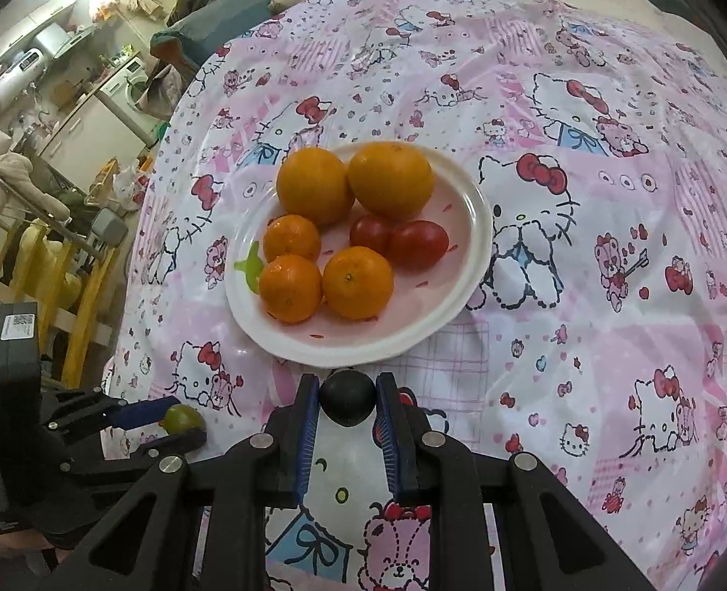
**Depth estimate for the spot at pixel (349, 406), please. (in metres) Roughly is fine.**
0.11 metres

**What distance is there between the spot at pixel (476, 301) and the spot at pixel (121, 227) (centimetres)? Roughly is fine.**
200 centimetres

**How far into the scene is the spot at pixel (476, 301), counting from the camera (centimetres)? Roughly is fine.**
18 centimetres

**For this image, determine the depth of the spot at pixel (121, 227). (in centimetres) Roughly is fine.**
139 centimetres

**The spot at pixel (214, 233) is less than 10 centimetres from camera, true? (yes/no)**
no

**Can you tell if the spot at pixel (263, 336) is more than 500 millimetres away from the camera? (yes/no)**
no

